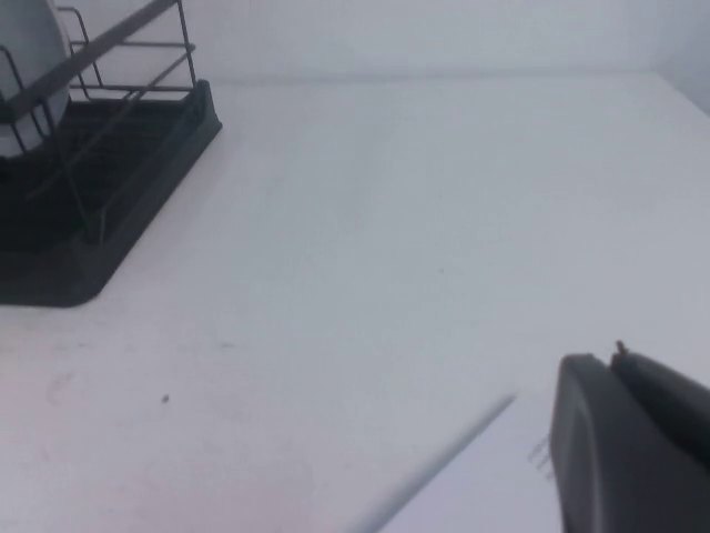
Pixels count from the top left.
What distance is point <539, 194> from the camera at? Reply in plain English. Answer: The distance between the lens and point <539, 194> is 50.0 cm.
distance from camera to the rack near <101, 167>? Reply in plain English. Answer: The camera is separated from the rack near <101, 167> by 49.4 cm.
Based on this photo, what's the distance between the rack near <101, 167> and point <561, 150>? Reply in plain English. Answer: The estimated distance from point <561, 150> to the rack near <101, 167> is 36.5 cm.
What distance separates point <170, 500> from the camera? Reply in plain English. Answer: Along the camera's viewing axis, point <170, 500> is 28.8 cm out.
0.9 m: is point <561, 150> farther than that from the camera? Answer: no
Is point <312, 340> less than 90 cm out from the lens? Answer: yes
